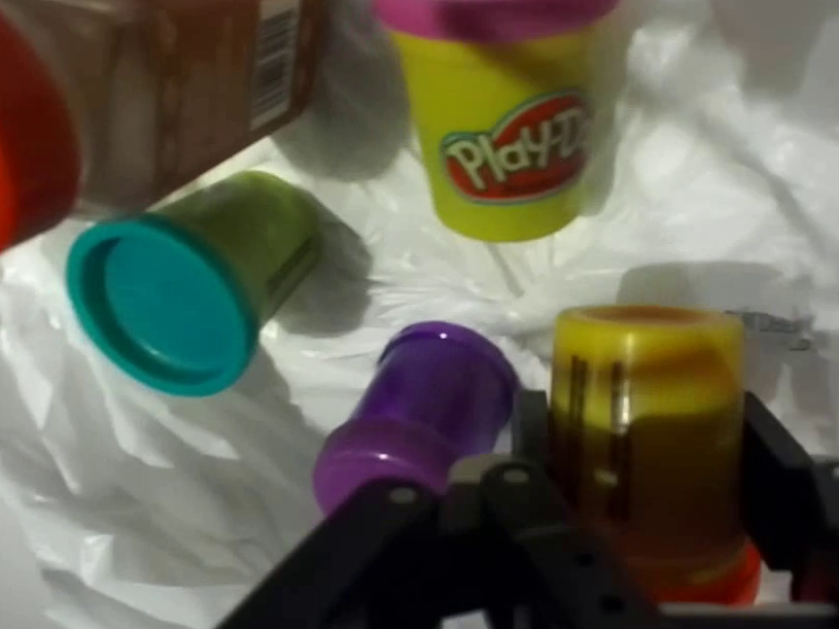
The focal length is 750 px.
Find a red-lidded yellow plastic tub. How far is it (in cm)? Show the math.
Pixel: (644, 392)
Edges: (556, 462), (739, 450)
Apparent span = √((739 - 556)² + (462 - 450)²) = 183 px
Physical span ≈ 3.4 cm
Depth = focal length × physical span / apparent span = 750 × 3.4 / 183 = 13.9 cm
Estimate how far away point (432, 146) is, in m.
0.16
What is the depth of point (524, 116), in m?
0.15
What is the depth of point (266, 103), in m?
0.17
